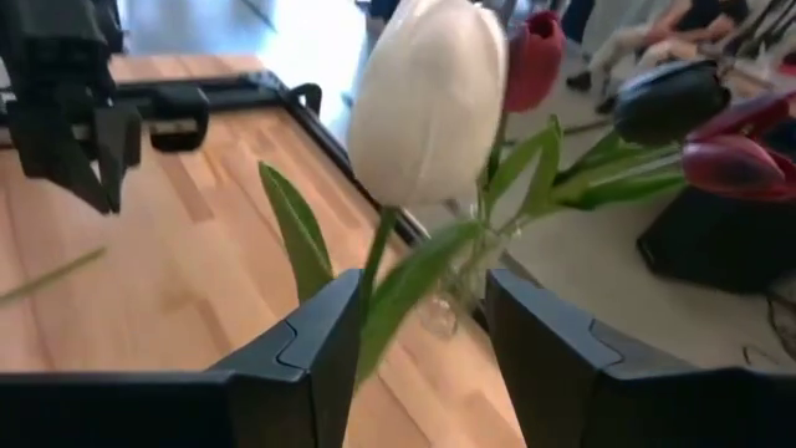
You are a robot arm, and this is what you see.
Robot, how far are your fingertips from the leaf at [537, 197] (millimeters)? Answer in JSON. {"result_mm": 183}
